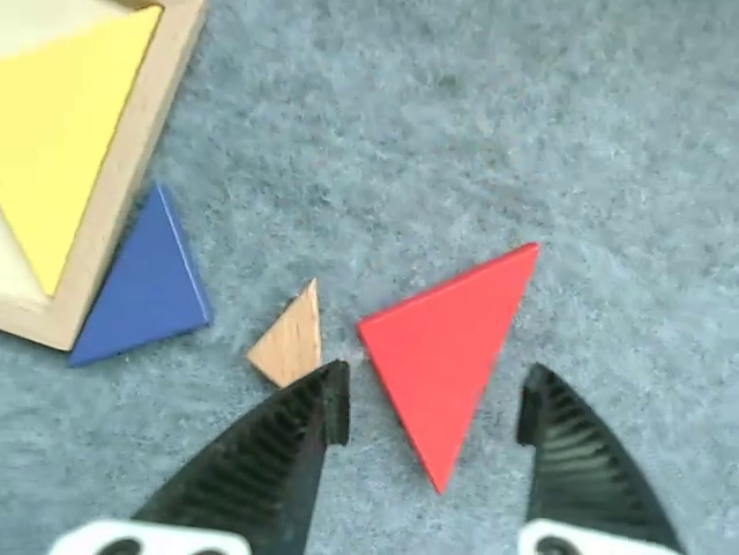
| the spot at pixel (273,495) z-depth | 85 millimetres |
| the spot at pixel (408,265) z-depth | 183 millimetres |
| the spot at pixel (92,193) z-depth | 160 millimetres |
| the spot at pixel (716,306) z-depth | 198 millimetres |
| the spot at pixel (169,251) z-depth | 166 millimetres |
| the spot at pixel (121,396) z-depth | 176 millimetres |
